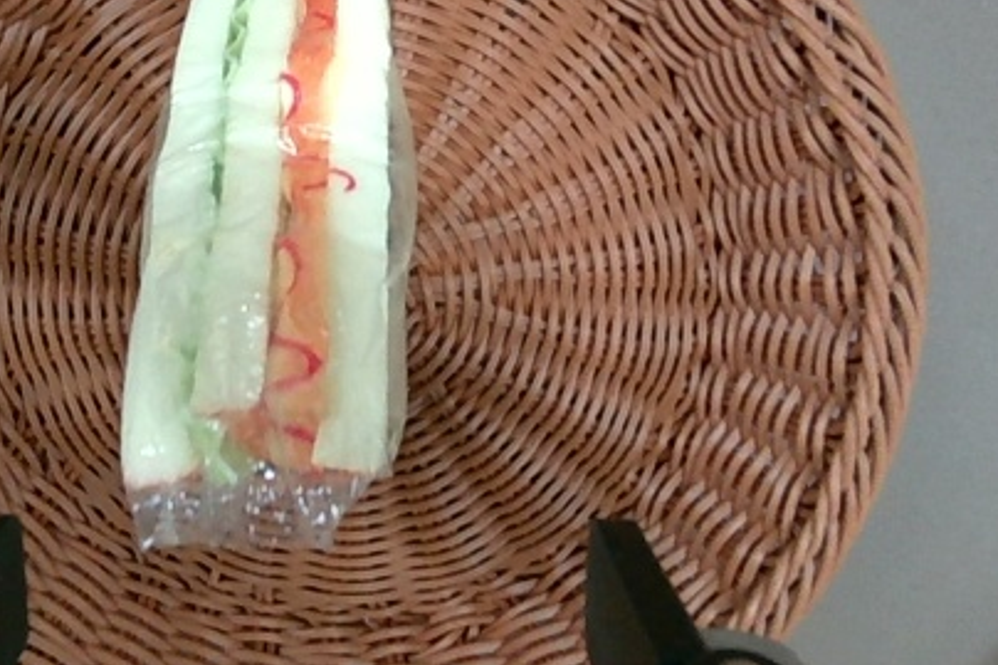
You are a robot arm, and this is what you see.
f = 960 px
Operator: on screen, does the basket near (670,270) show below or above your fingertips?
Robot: above
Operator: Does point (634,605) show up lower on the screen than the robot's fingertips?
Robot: yes
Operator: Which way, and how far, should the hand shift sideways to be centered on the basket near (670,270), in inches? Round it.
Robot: 4 inches right
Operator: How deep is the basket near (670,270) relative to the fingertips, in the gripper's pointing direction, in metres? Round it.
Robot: 0.12 metres
